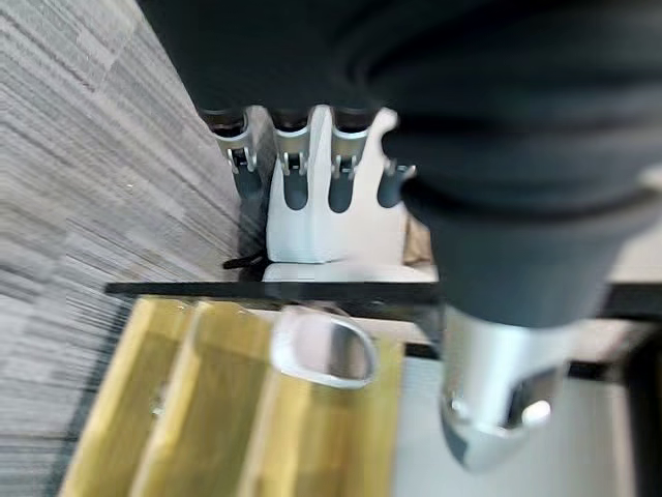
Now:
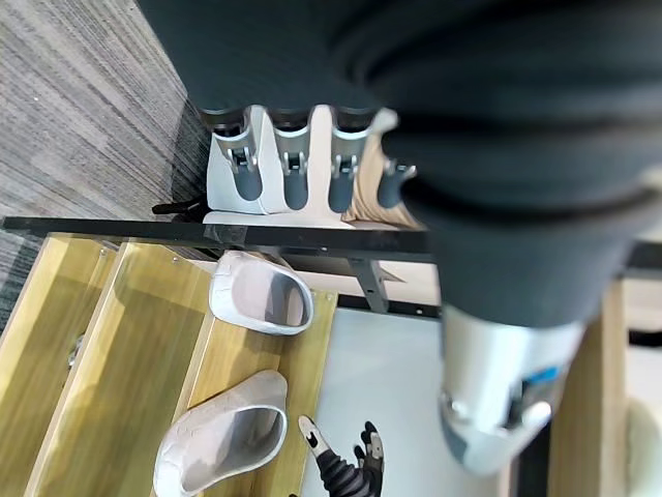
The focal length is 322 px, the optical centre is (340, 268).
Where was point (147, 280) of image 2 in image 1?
[219, 333]
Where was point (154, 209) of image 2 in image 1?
[224, 265]
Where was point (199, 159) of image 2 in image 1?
[260, 217]
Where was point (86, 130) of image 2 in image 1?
[167, 205]
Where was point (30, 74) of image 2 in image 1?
[125, 166]
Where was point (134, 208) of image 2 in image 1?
[207, 266]
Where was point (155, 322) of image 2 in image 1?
[226, 373]
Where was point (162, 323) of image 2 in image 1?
[233, 373]
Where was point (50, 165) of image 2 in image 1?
[140, 237]
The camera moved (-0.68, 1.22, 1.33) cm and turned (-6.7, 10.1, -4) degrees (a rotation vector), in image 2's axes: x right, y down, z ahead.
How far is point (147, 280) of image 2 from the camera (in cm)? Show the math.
In image 1: (219, 333)
Lens distortion: small
Corrected for the turn = (219, 333) rotated by (6.7, -10.1, 4) degrees = (148, 287)
Parallax in y = 287 - 280 = 7 px, too small to triangulate
Depth ~ 47.9 cm
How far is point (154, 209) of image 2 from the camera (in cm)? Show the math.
In image 1: (224, 265)
Lens distortion: small
Corrected for the turn = (224, 265) rotated by (6.7, -10.1, 4) degrees = (155, 214)
Parallax in y = 214 - 209 = 5 px, too small to triangulate
Depth ~ 79.2 cm
